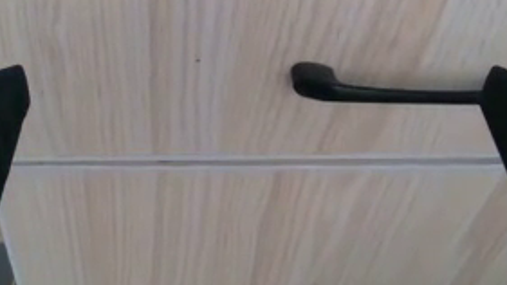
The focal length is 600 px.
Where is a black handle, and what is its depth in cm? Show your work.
Pixel: (318, 85)
Opposite edges: (291, 77), (450, 104)
Span in the image = sqrt((450 - 291)^2 + (104 - 77)^2) = 161 px
True span: about 8.2 cm
Distance from the camera = focal length * true span / span in the image = 600 * 8.2 / 161 = 30.6 cm
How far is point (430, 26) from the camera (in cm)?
27.7
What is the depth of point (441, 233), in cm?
39.9
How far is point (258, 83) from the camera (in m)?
0.293
